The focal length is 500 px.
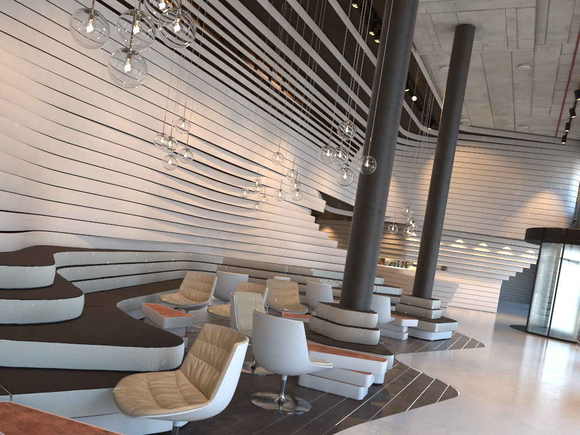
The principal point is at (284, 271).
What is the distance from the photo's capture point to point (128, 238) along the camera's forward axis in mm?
7211

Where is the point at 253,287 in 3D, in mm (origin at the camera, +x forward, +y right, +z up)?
(6699, -412, -214)

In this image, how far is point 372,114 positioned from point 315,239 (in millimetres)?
6072

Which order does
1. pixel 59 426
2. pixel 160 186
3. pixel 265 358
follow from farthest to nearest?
1. pixel 160 186
2. pixel 265 358
3. pixel 59 426

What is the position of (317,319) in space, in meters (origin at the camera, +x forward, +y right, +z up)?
(5.93, 0.39, -0.57)

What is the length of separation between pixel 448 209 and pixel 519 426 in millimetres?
13626

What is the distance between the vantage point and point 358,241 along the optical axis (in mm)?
5780

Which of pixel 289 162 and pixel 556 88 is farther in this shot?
pixel 556 88

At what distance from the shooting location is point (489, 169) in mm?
16929

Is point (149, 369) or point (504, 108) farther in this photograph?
point (504, 108)

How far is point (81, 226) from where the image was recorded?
20.9ft

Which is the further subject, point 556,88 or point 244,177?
point 556,88

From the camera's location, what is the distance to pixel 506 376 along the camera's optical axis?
6.78m

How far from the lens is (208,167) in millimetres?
8928

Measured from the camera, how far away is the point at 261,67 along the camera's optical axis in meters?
9.76

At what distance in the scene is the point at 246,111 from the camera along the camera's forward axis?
370 inches

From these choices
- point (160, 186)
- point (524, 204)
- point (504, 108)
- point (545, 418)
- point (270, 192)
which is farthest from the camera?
point (524, 204)

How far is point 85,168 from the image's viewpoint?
6284 millimetres

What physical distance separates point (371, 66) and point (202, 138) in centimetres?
545

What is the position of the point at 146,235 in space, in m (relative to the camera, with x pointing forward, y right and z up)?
(7.77, -2.14, 0.56)

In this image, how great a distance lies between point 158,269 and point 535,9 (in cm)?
792

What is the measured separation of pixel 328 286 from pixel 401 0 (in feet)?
15.1

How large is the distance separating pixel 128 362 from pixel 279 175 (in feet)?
27.4
